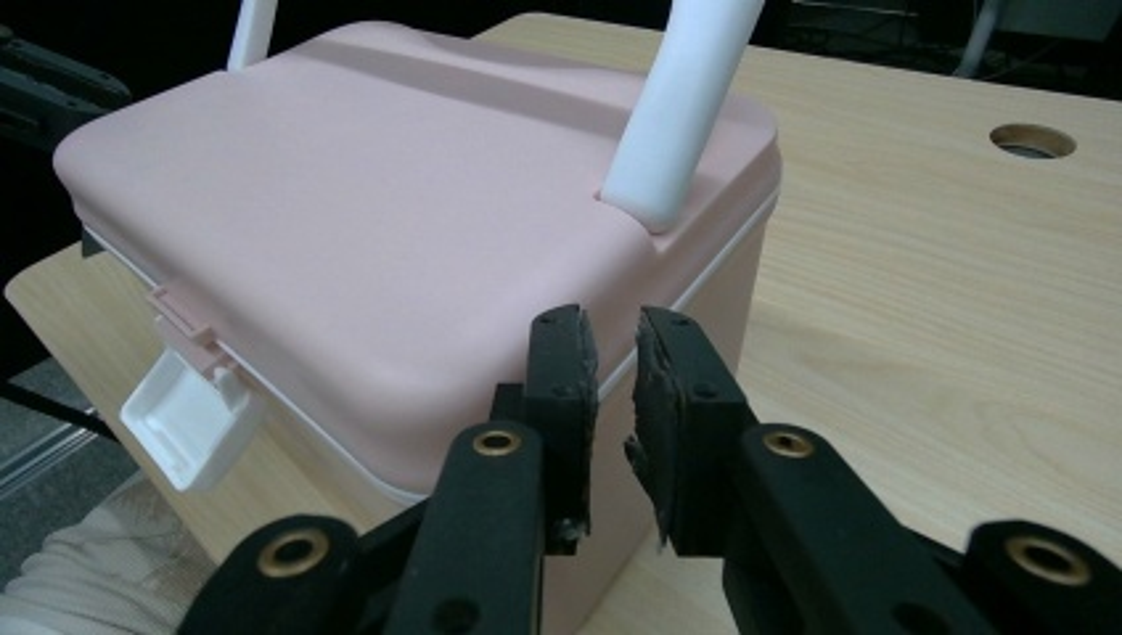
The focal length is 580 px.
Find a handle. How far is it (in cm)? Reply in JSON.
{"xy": [684, 107], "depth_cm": 12.6}
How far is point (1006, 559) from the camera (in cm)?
5.5
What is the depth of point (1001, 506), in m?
0.23
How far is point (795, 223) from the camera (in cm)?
36.5
